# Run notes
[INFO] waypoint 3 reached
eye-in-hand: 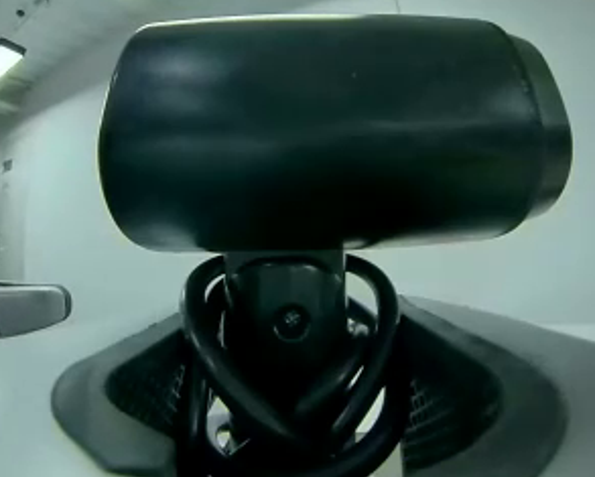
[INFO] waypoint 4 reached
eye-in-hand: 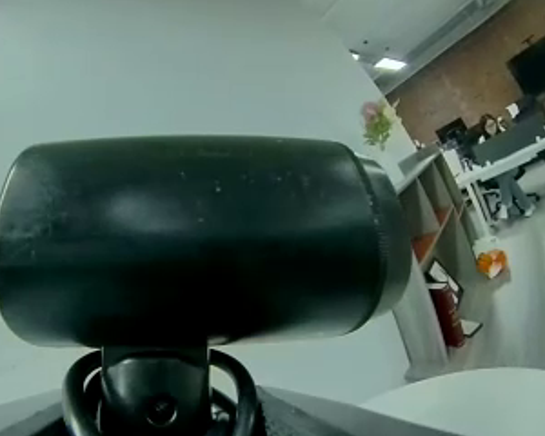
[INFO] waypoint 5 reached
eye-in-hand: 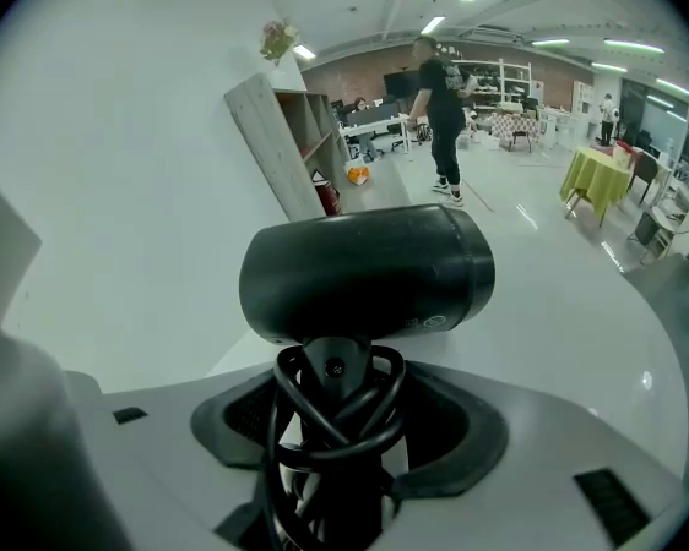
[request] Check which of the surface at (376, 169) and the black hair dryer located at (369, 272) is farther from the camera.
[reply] The surface at (376, 169).
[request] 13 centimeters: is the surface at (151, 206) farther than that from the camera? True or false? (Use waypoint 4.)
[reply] False.
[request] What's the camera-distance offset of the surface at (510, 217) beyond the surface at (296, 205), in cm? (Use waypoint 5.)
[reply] ~102.3 centimeters.
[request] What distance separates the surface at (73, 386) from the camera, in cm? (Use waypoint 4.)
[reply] ~6.6 centimeters.
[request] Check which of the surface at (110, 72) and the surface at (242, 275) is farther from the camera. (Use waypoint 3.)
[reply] The surface at (110, 72).
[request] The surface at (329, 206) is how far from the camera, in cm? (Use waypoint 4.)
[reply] ~9.0 centimeters.
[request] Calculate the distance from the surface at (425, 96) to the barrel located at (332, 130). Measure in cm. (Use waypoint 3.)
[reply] ~2.6 centimeters.
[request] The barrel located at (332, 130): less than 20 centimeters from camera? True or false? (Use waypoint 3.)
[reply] True.
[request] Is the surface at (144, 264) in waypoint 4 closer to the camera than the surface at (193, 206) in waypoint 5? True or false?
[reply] True.
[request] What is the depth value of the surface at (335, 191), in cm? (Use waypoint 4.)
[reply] ~9.4 centimeters.
